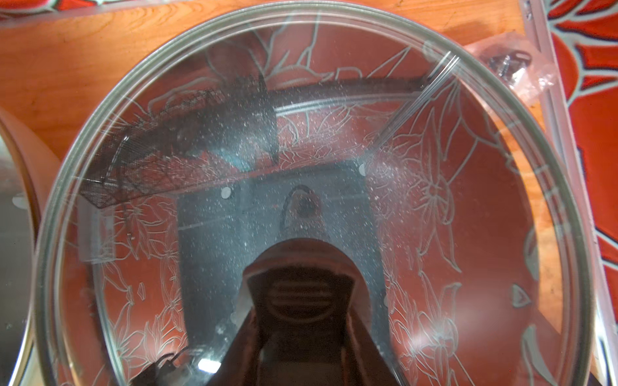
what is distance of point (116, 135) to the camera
5.5 inches, roughly.
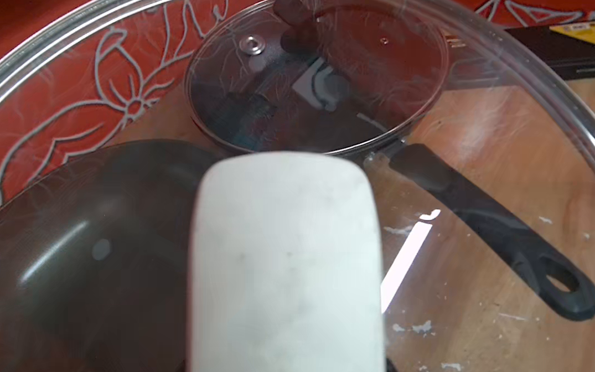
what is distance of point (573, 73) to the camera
18.5 inches, roughly.
